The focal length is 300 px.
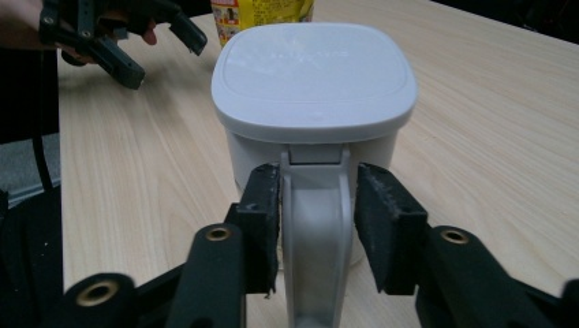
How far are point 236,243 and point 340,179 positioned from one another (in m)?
0.040

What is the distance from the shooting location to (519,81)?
12.86 inches

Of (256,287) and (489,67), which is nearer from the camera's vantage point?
(256,287)

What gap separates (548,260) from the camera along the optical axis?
176 millimetres

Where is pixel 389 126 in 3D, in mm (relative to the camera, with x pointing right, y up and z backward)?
(34, 13, -101)

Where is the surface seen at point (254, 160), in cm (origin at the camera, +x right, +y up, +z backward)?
(-1.2, 0.1, -10.3)

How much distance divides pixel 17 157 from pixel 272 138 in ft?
5.073

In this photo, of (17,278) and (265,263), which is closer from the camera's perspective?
(265,263)

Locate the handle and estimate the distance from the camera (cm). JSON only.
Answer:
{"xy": [313, 226], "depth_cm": 9.0}

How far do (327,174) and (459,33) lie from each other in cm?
45.3

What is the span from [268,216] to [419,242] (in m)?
0.036

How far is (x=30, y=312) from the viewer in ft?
0.774

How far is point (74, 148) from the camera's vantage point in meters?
0.264

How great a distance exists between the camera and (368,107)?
103 mm

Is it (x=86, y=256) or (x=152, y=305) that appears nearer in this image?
(x=152, y=305)

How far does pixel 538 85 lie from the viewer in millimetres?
319

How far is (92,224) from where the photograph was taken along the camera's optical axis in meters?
0.203

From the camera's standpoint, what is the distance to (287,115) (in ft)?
0.336
